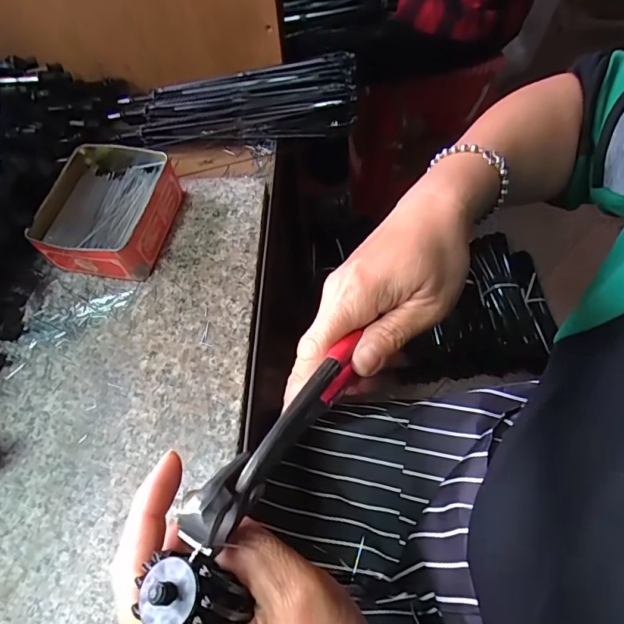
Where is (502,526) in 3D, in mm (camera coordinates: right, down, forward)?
(138, 155, 310)

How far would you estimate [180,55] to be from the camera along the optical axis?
52.8cm

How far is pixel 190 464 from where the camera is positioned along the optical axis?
12.55 inches

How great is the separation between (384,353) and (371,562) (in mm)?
362

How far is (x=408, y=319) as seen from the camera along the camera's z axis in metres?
0.216

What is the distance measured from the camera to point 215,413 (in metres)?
0.337

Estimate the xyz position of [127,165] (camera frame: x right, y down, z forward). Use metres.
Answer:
(-0.186, -0.148, 0.432)

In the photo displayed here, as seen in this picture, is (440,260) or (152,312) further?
(152,312)

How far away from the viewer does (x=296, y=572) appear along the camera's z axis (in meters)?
0.150

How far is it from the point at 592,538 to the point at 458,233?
0.174 m

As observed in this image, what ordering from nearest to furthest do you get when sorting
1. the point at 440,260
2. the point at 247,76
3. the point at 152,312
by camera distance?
1. the point at 440,260
2. the point at 152,312
3. the point at 247,76

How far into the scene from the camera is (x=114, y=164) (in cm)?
43.7

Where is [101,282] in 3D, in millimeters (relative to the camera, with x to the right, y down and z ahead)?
(-198, -28, 404)

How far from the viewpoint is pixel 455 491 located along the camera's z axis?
1.272ft

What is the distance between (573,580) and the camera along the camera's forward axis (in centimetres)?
22.8

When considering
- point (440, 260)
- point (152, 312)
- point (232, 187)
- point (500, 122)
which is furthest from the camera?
point (232, 187)

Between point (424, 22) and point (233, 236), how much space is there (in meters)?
0.672

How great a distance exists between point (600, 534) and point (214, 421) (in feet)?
0.830

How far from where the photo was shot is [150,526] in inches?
6.02

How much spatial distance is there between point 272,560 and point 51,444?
26.3cm

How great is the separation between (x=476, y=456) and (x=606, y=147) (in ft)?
0.882

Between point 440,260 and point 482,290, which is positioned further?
point 482,290

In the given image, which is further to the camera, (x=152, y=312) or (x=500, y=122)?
(x=152, y=312)
